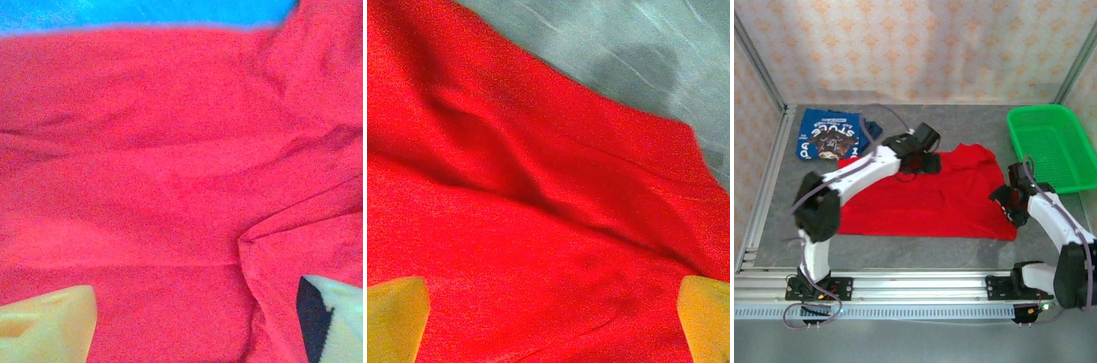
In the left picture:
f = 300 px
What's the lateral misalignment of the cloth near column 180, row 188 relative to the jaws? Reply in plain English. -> Measured left/right from the fingertips, the cloth near column 180, row 188 sits 1 cm left.
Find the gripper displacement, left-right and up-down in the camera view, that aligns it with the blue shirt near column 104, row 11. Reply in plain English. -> For a straight-on approach to the blue shirt near column 104, row 11, shift the end effector 6 cm left and 9 cm up.
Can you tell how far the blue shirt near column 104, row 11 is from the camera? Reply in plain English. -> The distance between the lens and the blue shirt near column 104, row 11 is 20 cm.
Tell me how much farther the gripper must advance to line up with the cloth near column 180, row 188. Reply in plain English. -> Measured along the approach axis, the fingertips are short of the cloth near column 180, row 188 by 12 cm.
